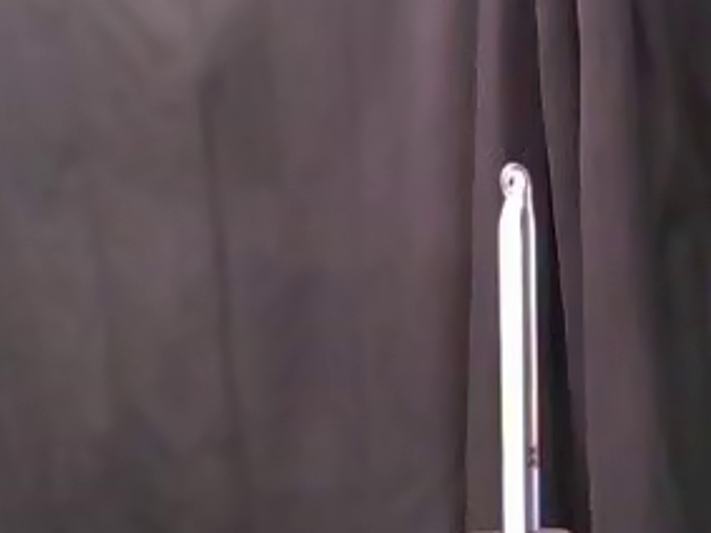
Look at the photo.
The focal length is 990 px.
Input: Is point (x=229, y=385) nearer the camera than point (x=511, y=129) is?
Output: No.
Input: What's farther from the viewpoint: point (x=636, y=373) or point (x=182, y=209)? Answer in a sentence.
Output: Point (x=182, y=209) is further.
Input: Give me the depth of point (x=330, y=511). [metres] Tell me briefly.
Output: Somewhere near 1.27 m.
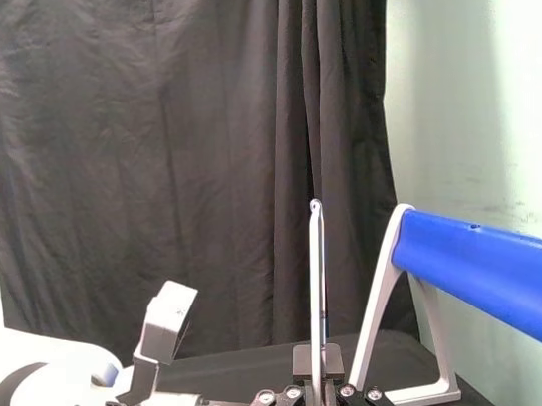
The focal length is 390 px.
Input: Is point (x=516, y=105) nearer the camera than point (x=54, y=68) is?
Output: Yes.
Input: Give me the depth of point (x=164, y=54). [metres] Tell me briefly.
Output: Somewhere near 1.21 m.
